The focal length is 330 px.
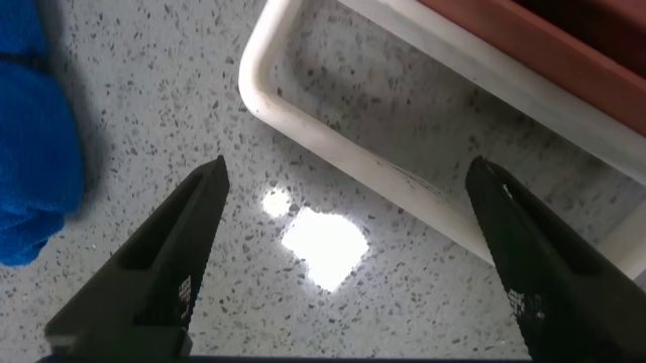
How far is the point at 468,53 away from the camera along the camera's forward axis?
0.12 m

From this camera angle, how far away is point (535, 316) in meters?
0.08

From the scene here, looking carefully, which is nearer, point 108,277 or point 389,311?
point 108,277

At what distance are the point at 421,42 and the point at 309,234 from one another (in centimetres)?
10.3

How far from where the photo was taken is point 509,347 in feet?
0.54

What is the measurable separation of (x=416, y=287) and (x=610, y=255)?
0.279ft

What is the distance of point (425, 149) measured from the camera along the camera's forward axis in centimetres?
15.0

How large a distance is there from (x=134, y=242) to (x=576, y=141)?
16.6 centimetres

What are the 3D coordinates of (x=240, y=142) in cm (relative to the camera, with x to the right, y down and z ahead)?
(-4.0, -2.1, 16.4)

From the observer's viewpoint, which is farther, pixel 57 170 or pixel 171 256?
pixel 57 170

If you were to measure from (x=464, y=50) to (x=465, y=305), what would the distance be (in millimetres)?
119

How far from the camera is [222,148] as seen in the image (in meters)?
0.17

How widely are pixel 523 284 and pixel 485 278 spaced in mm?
76

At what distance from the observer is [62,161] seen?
0.520ft

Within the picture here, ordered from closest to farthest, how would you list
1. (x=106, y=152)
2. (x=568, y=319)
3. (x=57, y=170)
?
(x=568, y=319) < (x=57, y=170) < (x=106, y=152)

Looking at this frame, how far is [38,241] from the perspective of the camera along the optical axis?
0.15m

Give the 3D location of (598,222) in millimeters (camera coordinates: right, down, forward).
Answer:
(123, 17, 144)

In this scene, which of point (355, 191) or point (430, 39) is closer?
point (430, 39)

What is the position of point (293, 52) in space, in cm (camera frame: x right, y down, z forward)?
(-1.3, -6.1, 15.0)

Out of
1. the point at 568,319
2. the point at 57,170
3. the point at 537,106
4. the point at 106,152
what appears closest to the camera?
the point at 568,319

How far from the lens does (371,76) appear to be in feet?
0.48

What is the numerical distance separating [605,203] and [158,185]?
215 millimetres

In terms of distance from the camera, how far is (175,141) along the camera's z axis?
170 millimetres
